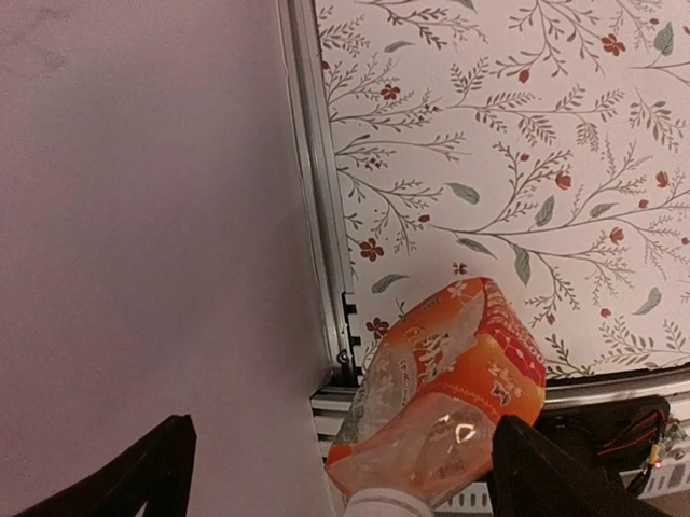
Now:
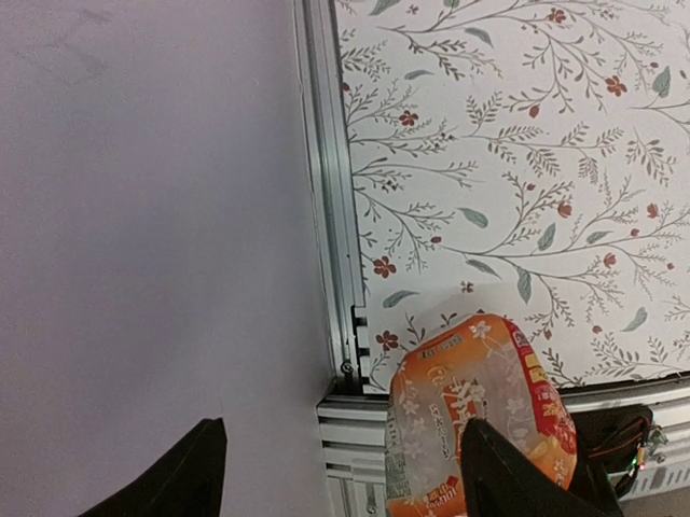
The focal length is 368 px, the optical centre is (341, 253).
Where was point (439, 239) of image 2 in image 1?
[427, 218]
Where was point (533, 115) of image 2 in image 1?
[523, 80]
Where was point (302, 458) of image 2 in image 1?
[294, 451]
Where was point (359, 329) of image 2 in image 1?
[350, 316]
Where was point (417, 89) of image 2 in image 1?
[398, 62]
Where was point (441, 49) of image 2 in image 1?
[421, 18]
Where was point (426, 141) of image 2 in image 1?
[409, 115]
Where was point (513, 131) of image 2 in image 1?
[502, 99]
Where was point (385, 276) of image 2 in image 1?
[372, 259]
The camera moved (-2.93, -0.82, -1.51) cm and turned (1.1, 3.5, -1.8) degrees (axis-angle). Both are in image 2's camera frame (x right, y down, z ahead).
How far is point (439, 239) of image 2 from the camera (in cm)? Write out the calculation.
In image 1: (427, 218)
Lens distortion: small
Without the rotation = (427, 218) rotated by (-1.1, -3.5, 1.8) degrees = (404, 228)
Disparity in x = 404 − 439 = -35 px
Pixels from centre = 404 − 341 = 63 px
Depth = (focal length × move right − pixels from centre × move ahead) / disparity = (368 × (-2.93) − 63 × (-1.51)) / (-35) = (-1078.24 − (-95.13)) / (-35) = -983.11 / (-35) = 28.1 cm
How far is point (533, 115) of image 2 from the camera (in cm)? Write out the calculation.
In image 1: (523, 80)
Lens distortion: too large to triangulate
Depth ≈ 24.7 cm
